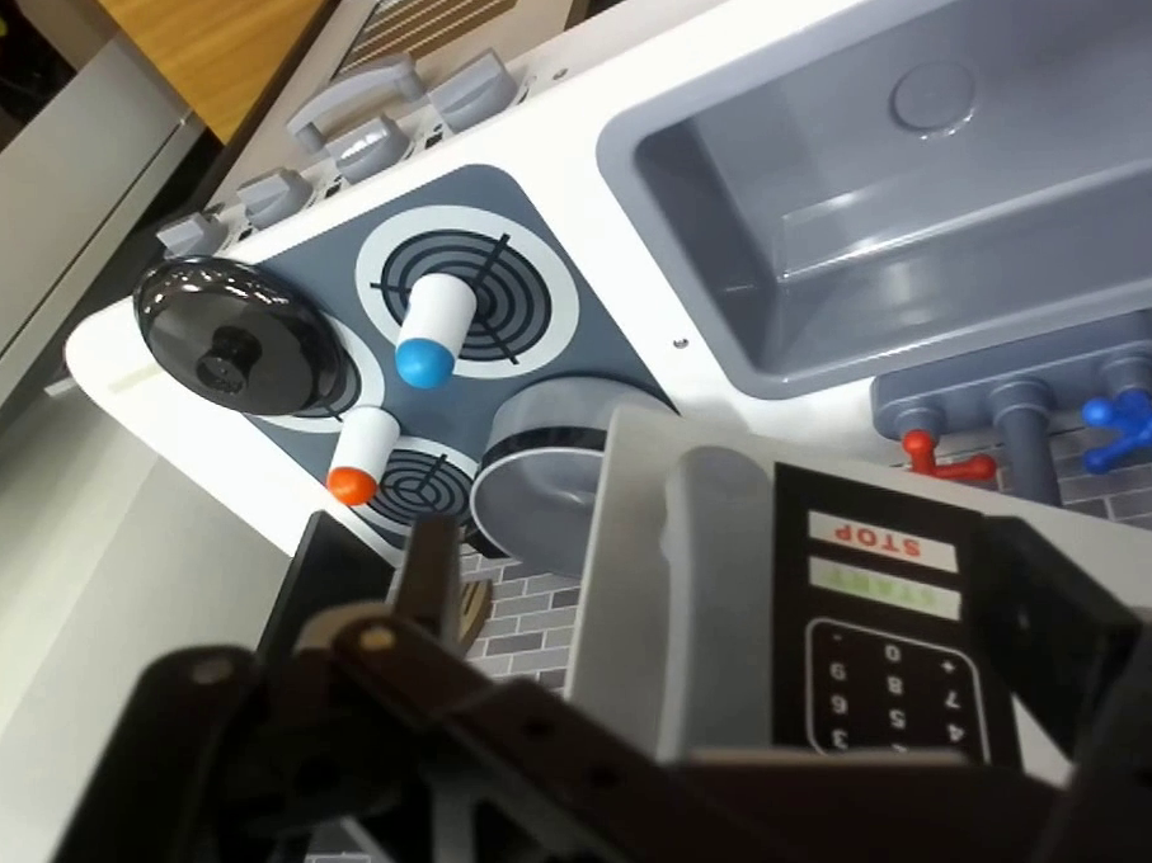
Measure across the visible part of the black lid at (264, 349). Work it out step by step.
Physical size ≈ 12.4 cm
Edge pixels: (138, 287), (342, 388)
Apparent size = √((342 - 138)² + (388 - 287)²) = 228 px
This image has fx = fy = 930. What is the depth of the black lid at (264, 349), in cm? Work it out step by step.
Distance from the camera = focal length · physical size / apparent size = 930 · 12.4 / 228 = 50.6 cm
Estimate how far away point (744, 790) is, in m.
0.092
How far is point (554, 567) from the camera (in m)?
0.569
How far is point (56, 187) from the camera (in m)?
1.014
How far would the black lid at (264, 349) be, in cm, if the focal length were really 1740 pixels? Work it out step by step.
Distance from the camera = focal length · physical size / apparent size = 1740 · 12.4 / 228 = 94.6 cm
